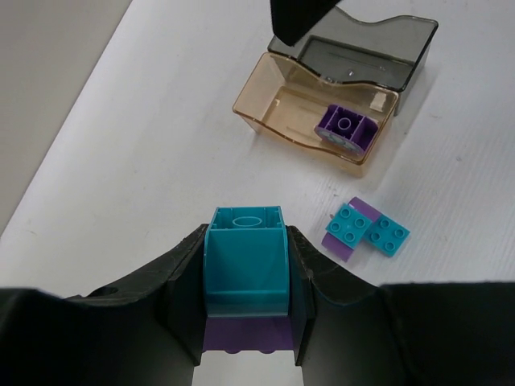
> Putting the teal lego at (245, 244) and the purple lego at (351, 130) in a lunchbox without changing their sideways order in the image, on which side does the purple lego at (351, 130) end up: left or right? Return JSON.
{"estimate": "right"}
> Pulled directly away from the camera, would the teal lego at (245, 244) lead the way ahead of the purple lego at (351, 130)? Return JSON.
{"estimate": "no"}
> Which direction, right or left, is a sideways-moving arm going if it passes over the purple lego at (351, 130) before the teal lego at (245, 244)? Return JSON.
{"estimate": "left"}
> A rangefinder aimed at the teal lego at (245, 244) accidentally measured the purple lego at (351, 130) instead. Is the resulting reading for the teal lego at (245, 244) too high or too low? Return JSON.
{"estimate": "too high"}
